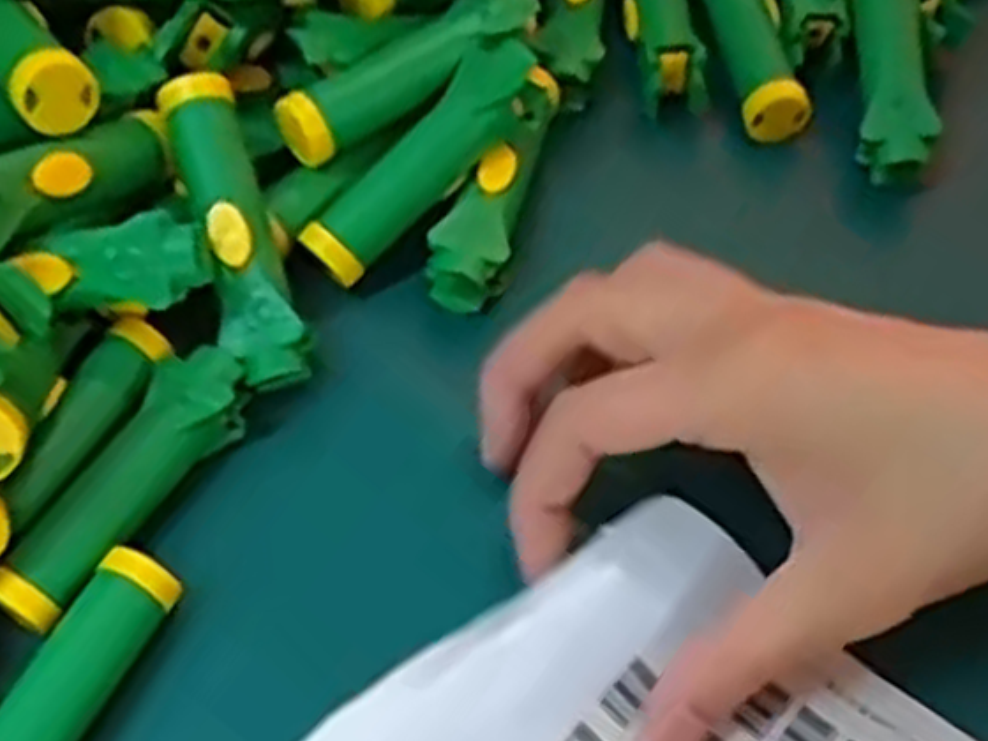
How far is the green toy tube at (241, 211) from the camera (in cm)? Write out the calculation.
Opposite edges: (182, 75), (281, 388)
Actual size ≈ 8.6 cm
Apparent size = √((281 − 182)² + (388 − 75)²) = 328 px
Focal length ≈ 1300 px
Depth = focal length × actual size ÷ apparent size = 1300 × 8.6 ÷ 328 = 34.1 cm
